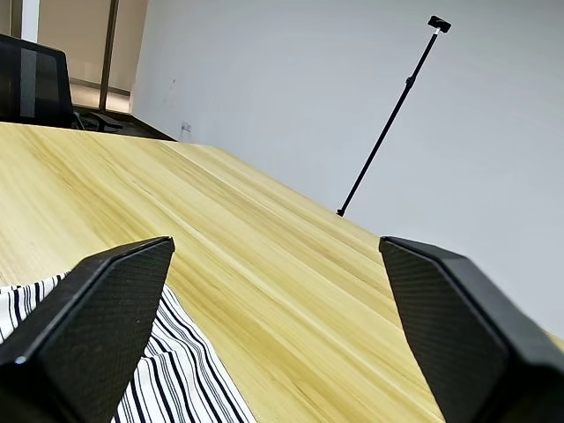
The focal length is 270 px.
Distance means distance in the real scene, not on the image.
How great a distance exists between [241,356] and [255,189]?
55.3 centimetres

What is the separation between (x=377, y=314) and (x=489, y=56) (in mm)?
1492

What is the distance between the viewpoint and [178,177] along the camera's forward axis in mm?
660

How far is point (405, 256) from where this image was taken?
3.33 inches

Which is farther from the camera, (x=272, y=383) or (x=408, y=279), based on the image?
(x=272, y=383)

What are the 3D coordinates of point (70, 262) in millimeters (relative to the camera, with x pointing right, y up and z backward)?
(-252, -42, -320)

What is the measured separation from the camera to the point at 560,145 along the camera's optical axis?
1185mm

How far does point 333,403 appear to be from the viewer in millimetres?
282

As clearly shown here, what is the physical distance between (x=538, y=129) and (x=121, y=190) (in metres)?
1.690

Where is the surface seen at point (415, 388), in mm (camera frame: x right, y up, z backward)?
(170, -205, -341)

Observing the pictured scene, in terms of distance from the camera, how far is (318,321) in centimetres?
38.7

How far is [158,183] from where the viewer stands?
0.590 metres

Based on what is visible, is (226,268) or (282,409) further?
(226,268)

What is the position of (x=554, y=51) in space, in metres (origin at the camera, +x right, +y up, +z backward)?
(1.196, 0.769, -1.125)

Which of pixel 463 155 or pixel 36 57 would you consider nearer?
pixel 36 57

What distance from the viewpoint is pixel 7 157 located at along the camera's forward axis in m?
0.462

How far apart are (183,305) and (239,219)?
277 mm

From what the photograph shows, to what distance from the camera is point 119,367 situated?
0.211 feet

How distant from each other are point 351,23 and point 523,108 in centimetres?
100.6

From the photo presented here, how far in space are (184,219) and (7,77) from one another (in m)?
1.046

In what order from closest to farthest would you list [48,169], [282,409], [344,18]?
[282,409] → [48,169] → [344,18]

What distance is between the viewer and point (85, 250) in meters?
0.344

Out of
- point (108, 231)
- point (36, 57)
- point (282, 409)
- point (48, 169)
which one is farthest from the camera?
point (36, 57)
